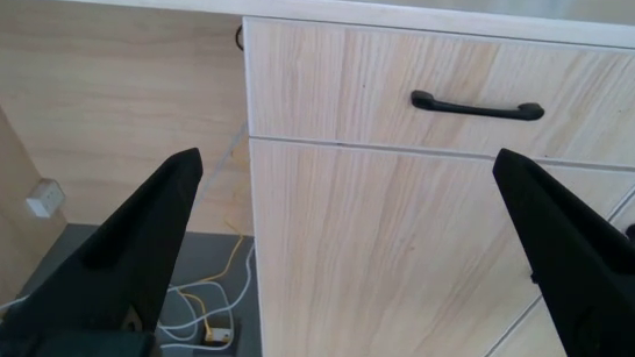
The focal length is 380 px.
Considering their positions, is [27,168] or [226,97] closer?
[226,97]

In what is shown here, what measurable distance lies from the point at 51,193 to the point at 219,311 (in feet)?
1.958

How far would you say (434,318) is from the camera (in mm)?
647

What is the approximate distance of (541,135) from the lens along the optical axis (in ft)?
1.256

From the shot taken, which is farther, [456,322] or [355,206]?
[456,322]

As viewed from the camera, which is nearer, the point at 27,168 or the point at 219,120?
the point at 219,120

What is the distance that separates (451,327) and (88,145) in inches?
39.46

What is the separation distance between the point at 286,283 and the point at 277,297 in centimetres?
4.7

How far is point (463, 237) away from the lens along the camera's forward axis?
1.633 feet

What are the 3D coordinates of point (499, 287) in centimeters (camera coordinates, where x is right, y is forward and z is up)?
(26.9, 57.6, -16.2)

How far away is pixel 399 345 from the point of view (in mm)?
725

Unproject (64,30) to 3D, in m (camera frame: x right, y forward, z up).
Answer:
(-0.546, 0.852, 0.320)

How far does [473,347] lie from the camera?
2.332ft

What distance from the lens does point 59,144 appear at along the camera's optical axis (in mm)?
1075

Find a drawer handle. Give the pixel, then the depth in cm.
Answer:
[477,107], 34.6 cm

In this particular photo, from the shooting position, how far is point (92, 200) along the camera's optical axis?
1224mm

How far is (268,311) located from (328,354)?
0.194m

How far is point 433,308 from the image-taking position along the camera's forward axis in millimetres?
625
